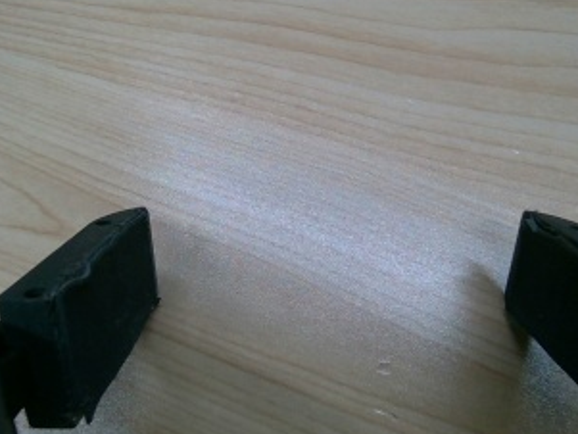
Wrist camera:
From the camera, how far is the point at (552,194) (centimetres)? 11.1 centimetres.
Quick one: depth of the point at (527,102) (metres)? It's roughly 0.125 metres from the lens.
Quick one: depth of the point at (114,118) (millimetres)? The camera is 125 millimetres from the point at (114,118).
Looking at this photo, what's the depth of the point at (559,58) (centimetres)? About 13.4 centimetres.
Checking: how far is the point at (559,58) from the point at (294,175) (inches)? Looks like 3.8 inches.
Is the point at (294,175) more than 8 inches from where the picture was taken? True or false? False
